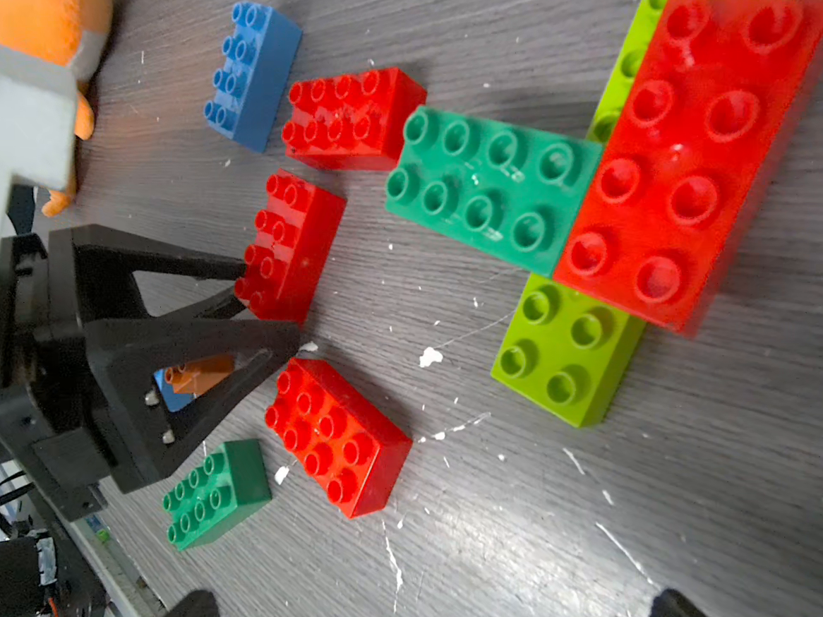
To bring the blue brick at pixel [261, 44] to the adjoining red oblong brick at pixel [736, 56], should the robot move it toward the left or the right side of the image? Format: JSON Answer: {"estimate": "right"}
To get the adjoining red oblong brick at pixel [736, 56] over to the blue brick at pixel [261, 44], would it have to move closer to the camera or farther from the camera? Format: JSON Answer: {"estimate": "farther"}
